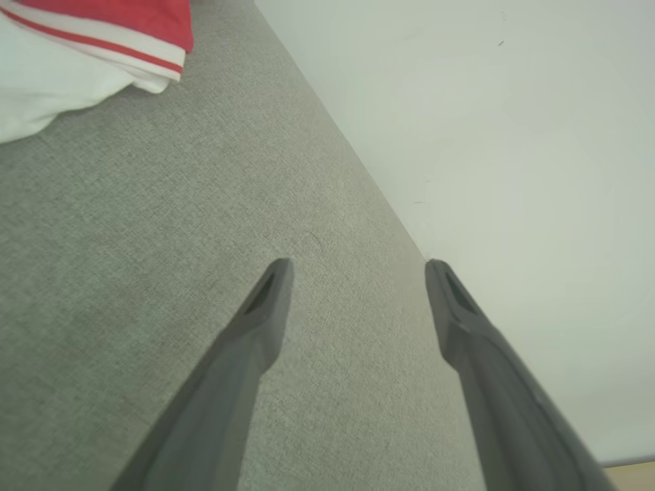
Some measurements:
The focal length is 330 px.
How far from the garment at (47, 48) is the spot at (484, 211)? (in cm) 68.0
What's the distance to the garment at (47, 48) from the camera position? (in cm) 13.5
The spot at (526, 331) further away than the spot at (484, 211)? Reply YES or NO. YES
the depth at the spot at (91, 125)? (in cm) 16.0
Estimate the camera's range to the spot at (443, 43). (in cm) 52.0
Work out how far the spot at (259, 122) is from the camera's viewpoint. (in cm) 26.7
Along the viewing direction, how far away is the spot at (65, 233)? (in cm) 13.7
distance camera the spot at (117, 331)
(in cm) 13.9
